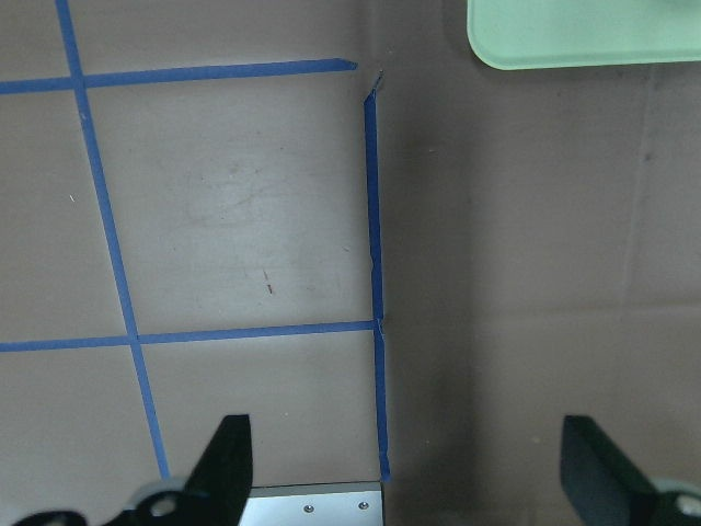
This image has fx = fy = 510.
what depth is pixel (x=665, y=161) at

Depth: 46.0 cm.

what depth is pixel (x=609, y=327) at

Depth: 50.8 cm.

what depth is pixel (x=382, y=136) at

Depth: 44.3 cm.

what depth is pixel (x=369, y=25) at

Depth: 41.6 cm.

